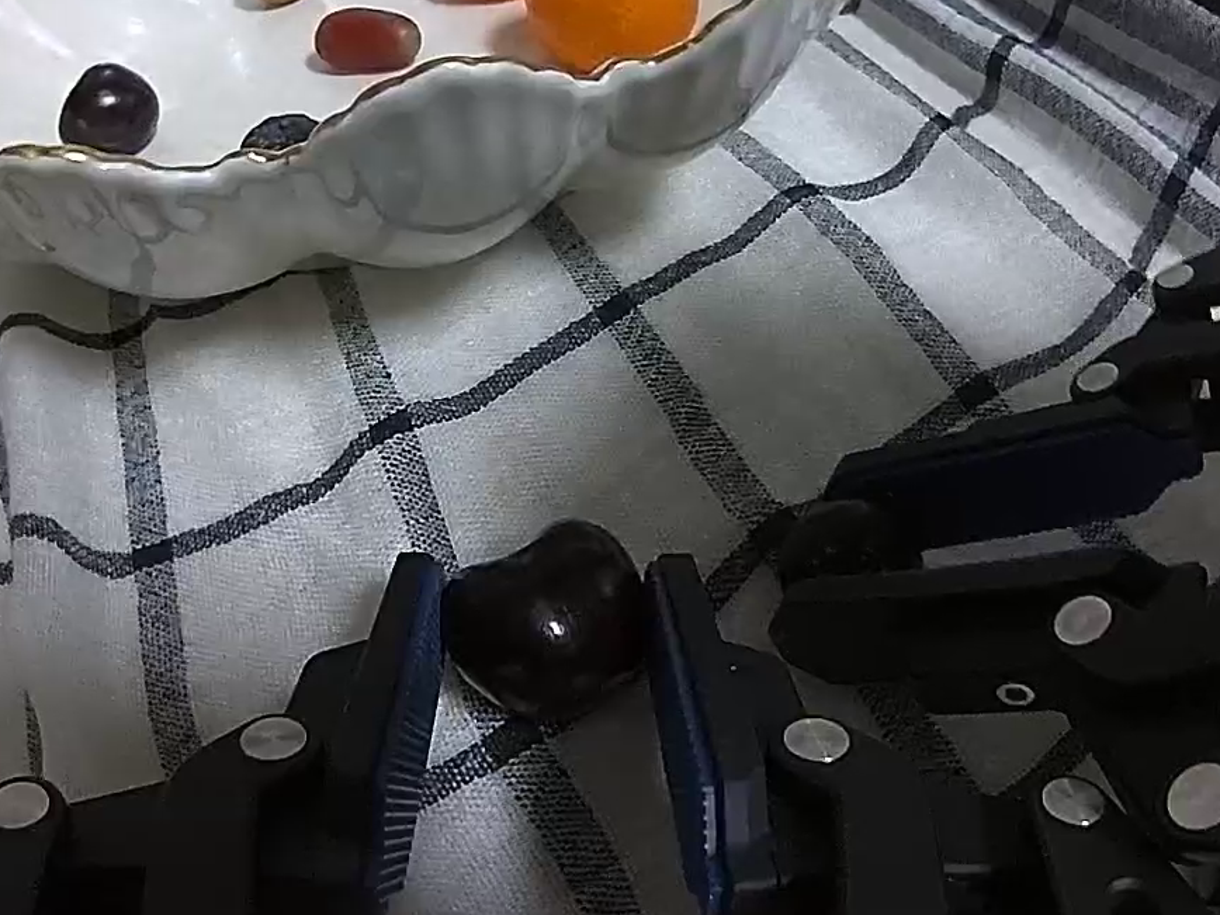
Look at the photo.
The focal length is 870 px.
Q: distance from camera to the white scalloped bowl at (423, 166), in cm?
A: Estimated at 12.4 cm.
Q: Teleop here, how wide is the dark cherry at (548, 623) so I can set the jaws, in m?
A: I'd put it at 0.028 m.
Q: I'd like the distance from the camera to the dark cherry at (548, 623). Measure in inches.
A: The dark cherry at (548, 623) sits about 4.3 in away.
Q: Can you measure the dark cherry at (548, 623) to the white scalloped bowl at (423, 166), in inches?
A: ~2.6 in
